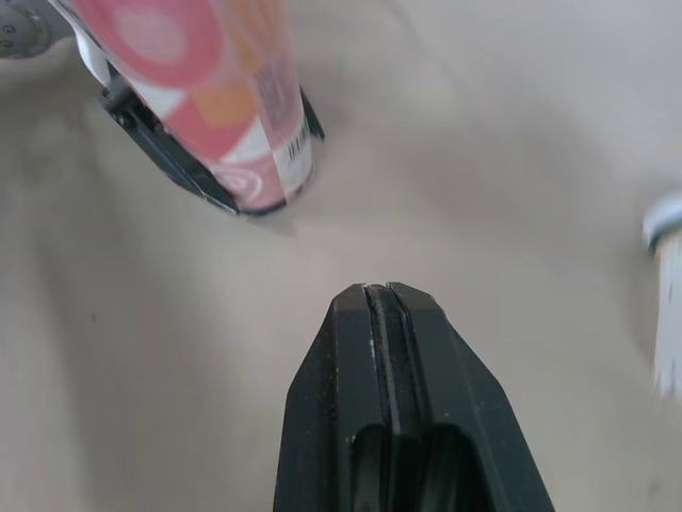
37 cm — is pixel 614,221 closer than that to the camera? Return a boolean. True
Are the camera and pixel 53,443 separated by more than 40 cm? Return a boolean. False
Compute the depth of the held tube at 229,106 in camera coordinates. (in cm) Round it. 14 cm.
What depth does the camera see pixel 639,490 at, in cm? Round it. 14 cm.
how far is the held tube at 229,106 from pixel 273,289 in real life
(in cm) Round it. 8 cm.
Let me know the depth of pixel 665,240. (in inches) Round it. 6 in.
